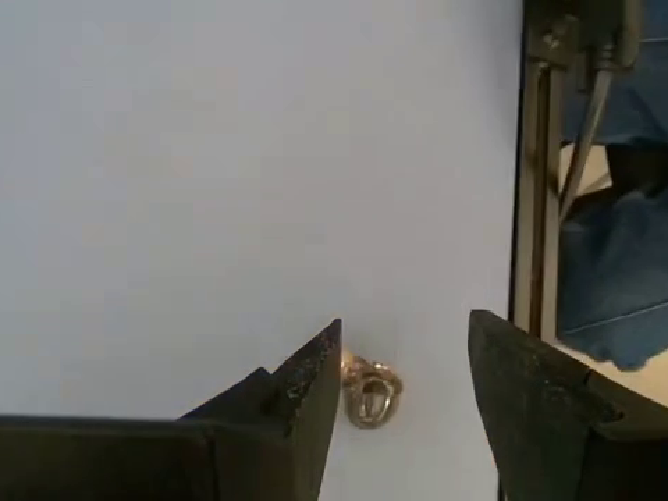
How far into the scene is pixel <511, 444>, counting from the camera, in inches? A rough figure will do. Tell me briefly. Answer: Around 3 in.
Tell me the depth offset from pixel <297, 320> to pixel <422, 84>. Answer in inches. A rough figure will do. Tell me briefly. Answer: Roughly 1 in farther from the camera.
Estimate the true distance between pixel <511, 444> and pixel <297, 320>. Answer in inches. A rough figure will do. Tell me briefly. Answer: About 3 in.
Estimate the real-world distance between pixel <50, 127> and pixel <422, 84>. Answer in inches. A rough figure will do. Tell me briefly. Answer: About 5 in apart.
How far away from the viewer does pixel <228, 324> sit, in inches? A rough figure will do. Answer in a sentence. Answer: Pixel <228, 324> sits about 6 in away.
So how far away from us is pixel <50, 127> in this picture, in inches? A rough figure will do. Answer in a sentence. Answer: The depth is 5 in.
Is it pixel <123, 226> or pixel <462, 171> that's farther from the camera? Answer in a sentence. Answer: Pixel <462, 171> lies farther out.
